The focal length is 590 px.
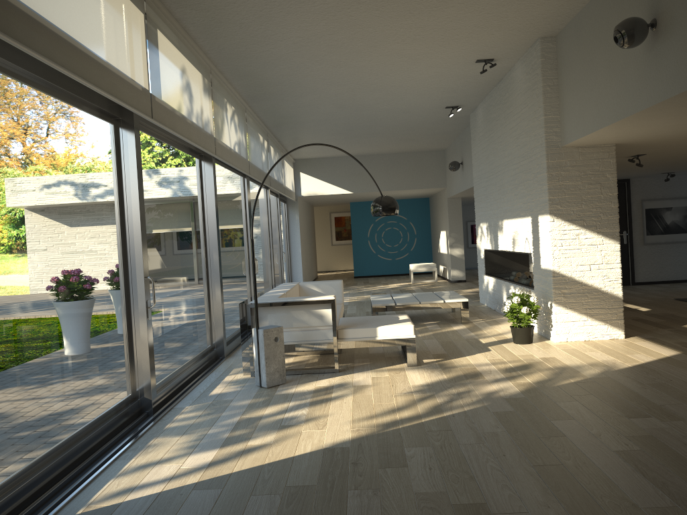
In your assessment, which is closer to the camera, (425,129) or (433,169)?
(425,129)

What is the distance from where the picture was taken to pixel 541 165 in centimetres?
608

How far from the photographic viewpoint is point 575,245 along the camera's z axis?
19.5ft

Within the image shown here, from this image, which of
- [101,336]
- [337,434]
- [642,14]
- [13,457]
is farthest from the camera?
[642,14]

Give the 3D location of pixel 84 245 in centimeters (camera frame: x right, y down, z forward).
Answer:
(-158, -3, 363)

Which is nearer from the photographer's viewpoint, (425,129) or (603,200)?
(603,200)

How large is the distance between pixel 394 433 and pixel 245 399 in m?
1.41

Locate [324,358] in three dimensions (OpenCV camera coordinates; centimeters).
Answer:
(-19, 107, 585)

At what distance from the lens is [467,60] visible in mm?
6551

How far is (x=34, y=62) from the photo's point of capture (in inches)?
122

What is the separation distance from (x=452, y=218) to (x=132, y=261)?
10.3m

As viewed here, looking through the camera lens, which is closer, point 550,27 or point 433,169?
point 550,27

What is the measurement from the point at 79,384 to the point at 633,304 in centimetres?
753

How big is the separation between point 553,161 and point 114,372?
14.6 feet

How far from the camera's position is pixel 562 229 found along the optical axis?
5.95m

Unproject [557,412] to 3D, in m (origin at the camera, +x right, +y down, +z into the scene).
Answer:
(1.34, 1.02, 3.74)

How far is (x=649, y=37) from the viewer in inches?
160

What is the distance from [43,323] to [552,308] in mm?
4664

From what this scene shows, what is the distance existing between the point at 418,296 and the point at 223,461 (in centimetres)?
537

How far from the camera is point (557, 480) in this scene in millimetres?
2729

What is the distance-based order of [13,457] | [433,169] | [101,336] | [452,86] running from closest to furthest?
[13,457] → [101,336] → [452,86] → [433,169]

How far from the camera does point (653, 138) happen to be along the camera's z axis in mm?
5708

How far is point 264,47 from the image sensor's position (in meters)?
5.73
